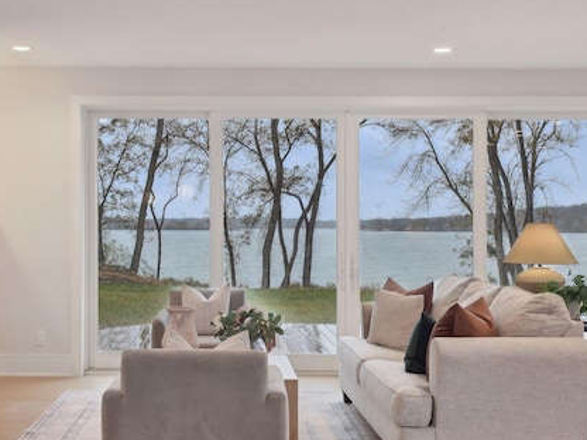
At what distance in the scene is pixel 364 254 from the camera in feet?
24.4

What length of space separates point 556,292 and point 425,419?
122 cm

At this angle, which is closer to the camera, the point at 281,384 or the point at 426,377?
the point at 281,384

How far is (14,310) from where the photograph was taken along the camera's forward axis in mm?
7158

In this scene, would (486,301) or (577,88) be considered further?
(577,88)

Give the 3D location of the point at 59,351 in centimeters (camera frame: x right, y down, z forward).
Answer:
(-197, 111, 716)

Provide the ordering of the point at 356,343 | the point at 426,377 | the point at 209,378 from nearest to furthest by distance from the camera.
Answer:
the point at 209,378
the point at 426,377
the point at 356,343

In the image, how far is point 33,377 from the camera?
276 inches

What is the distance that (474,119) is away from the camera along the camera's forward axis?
24.5 feet

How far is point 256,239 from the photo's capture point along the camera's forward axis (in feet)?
24.4

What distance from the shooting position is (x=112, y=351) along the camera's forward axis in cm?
743

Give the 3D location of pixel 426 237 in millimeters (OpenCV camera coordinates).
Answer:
(1153, 153, 7474)

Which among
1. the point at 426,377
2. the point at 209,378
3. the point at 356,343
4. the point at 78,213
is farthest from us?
the point at 78,213

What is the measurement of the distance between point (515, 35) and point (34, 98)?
12.8ft

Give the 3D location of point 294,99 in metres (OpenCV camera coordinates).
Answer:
(0.00, -1.01, 7.25)

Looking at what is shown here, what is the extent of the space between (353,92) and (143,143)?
73.7 inches

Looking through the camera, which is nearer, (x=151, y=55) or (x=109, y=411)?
(x=109, y=411)

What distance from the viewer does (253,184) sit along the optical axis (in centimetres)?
745

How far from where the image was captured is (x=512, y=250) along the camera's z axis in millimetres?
5428

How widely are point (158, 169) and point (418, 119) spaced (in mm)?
2293

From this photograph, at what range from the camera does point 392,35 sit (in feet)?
19.7

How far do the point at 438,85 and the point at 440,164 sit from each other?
26.7 inches

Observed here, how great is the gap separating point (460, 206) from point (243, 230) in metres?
1.89
